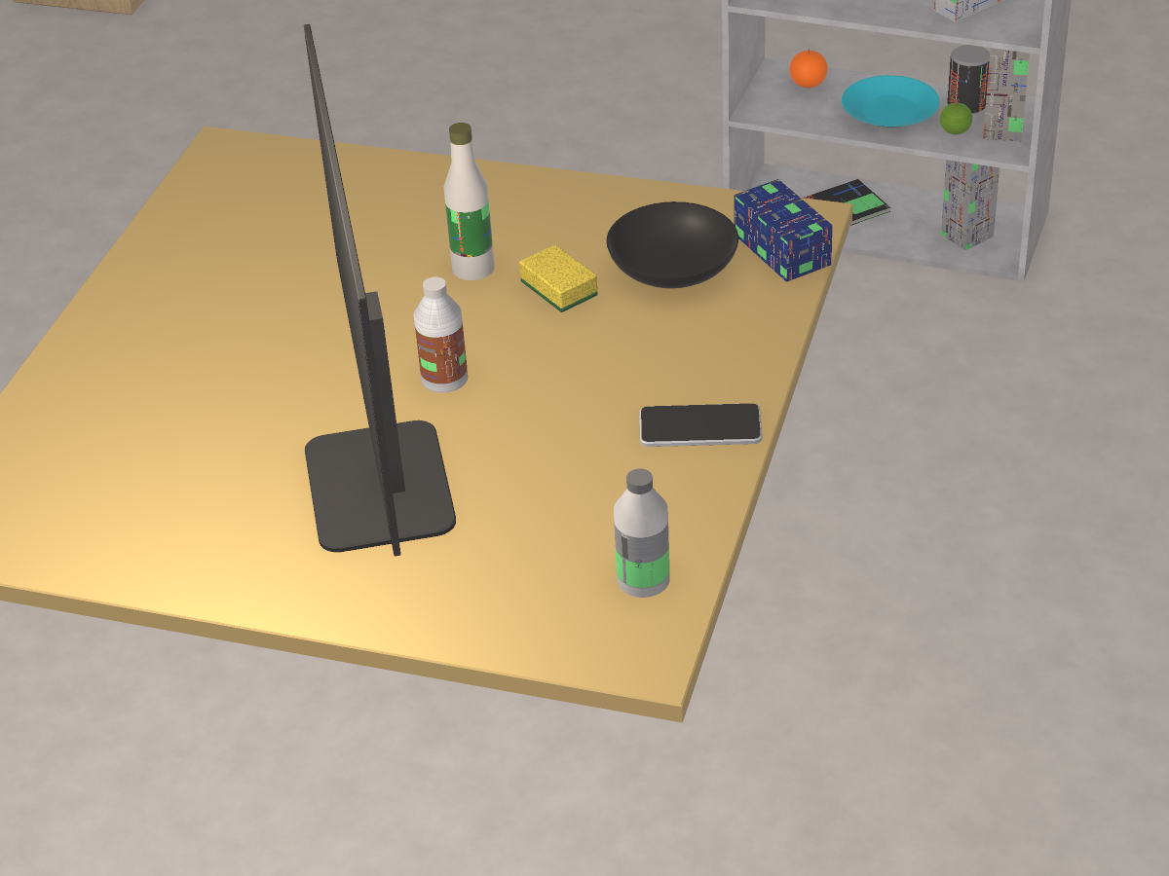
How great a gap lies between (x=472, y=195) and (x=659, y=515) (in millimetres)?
681

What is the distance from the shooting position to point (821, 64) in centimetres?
420.4

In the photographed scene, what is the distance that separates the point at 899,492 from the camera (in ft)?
12.236

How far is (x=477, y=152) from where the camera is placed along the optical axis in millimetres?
4594

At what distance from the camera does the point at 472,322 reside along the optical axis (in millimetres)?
3047

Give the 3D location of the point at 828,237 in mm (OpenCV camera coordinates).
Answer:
(338, -277, 3077)

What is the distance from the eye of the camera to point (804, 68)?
4199mm

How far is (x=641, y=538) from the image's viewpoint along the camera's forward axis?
2.559 meters

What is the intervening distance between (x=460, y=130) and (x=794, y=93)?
1383 millimetres

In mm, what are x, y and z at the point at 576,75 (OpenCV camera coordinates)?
(-18, -785, 4810)

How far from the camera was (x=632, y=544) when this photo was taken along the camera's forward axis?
2.568 meters

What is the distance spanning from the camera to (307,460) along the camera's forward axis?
2.824 metres

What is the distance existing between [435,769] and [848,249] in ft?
4.823

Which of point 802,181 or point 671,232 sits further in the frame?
point 802,181

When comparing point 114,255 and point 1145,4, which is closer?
point 114,255

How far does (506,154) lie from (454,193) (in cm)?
156.8

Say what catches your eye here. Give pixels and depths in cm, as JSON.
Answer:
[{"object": "bowl", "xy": [672, 243], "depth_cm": 315.9}, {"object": "phone", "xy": [700, 424], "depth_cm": 284.5}]

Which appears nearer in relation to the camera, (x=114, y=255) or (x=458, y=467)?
(x=458, y=467)
